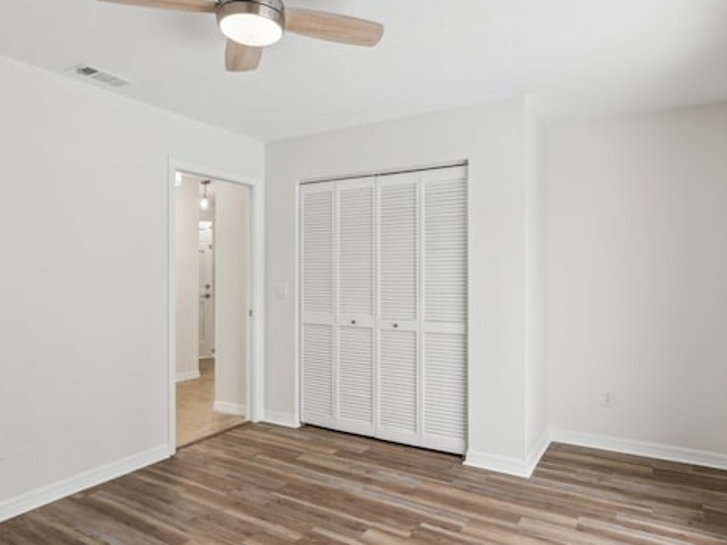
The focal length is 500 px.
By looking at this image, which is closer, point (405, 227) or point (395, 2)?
point (395, 2)

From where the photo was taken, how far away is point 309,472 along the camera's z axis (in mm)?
3293

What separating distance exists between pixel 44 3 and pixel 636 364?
395 centimetres

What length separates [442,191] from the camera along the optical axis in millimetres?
3517

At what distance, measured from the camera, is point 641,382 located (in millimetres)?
3447

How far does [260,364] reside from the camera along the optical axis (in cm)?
438

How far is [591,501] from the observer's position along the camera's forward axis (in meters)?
2.77

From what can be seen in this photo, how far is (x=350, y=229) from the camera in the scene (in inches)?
156

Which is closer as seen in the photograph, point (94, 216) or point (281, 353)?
point (94, 216)

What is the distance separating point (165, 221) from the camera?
11.8ft

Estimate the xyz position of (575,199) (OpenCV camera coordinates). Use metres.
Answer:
(1.59, -0.55, 3.66)

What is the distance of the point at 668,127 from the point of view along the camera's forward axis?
10.9 ft

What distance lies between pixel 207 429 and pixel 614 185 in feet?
12.1

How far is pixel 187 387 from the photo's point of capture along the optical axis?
19.0 feet

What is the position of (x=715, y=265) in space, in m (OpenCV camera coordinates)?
(2.35, -0.05, 3.20)

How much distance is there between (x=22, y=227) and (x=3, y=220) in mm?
95

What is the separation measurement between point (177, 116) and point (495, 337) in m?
2.71

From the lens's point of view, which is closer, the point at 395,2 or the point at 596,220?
the point at 395,2

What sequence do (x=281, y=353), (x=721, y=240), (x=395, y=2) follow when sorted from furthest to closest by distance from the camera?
(x=281, y=353) > (x=721, y=240) > (x=395, y=2)

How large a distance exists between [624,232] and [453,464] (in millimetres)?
2022

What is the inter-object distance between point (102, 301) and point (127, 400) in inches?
26.3

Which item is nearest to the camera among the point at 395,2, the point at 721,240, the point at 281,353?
the point at 395,2

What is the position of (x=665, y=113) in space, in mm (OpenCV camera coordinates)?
(2089, -1100, 3319)
